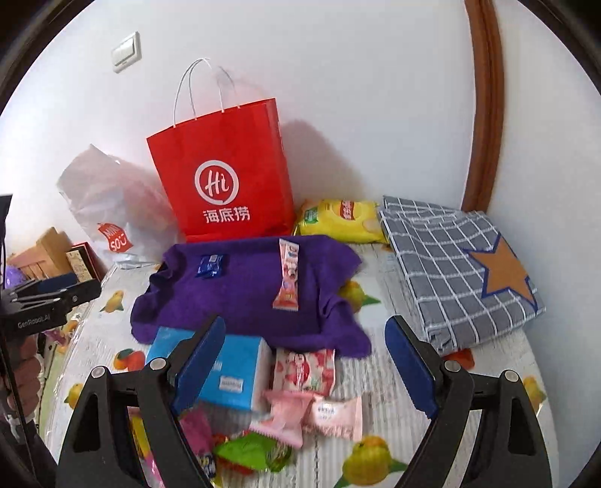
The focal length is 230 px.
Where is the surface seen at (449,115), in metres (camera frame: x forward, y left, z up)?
(0.374, -0.322, 0.313)

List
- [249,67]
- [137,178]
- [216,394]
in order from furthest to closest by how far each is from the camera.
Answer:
1. [137,178]
2. [249,67]
3. [216,394]

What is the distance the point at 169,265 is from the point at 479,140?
2.422ft

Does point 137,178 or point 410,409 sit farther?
point 137,178

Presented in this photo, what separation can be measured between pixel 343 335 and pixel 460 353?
0.568 feet

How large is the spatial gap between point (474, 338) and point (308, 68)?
0.53 metres

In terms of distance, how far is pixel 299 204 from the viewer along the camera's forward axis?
521 mm

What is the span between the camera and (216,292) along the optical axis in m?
0.38

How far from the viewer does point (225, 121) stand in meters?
0.29

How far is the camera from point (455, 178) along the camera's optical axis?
47.0 centimetres

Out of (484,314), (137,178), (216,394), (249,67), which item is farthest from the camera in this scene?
(137,178)

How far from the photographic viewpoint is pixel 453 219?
0.44 meters

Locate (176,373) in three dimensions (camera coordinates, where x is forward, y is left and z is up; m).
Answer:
(0.062, 0.044, -0.040)

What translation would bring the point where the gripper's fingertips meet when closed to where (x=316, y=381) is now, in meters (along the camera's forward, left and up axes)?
(0.107, -0.011, -0.108)

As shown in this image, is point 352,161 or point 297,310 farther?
point 352,161

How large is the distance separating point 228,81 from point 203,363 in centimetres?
48.4

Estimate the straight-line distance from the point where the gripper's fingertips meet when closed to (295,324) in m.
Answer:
0.20

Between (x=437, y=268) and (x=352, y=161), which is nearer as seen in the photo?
(x=437, y=268)

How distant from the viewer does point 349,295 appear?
0.35 metres

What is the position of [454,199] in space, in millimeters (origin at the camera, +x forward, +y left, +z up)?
(508, -394, 147)

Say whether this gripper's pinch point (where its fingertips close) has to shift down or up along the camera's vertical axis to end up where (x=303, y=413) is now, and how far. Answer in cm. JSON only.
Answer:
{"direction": "down", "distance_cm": 13.5}

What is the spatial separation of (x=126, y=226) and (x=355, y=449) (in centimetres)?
53.3

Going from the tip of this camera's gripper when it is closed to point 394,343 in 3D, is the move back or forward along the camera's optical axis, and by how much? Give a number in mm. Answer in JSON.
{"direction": "back", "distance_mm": 32}

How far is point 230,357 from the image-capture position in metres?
0.23

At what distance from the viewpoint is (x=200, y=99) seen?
36.2 cm

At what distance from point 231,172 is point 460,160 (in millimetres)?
517

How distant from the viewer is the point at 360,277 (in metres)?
0.37
